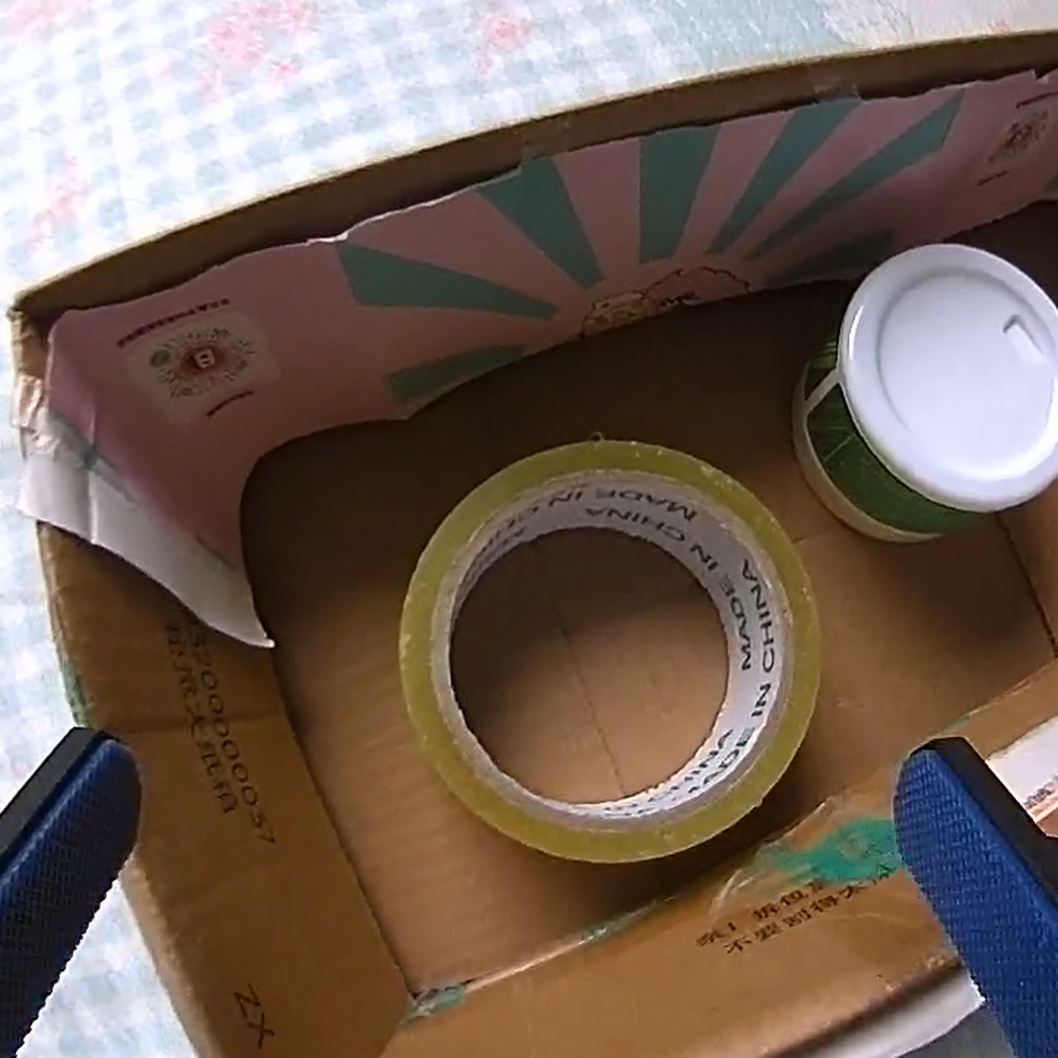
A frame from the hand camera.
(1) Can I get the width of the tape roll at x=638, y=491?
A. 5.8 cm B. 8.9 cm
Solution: B. 8.9 cm
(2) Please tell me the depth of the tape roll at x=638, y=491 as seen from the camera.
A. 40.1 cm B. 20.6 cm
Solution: B. 20.6 cm
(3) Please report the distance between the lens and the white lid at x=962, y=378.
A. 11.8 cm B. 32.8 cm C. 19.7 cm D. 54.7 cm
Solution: C. 19.7 cm
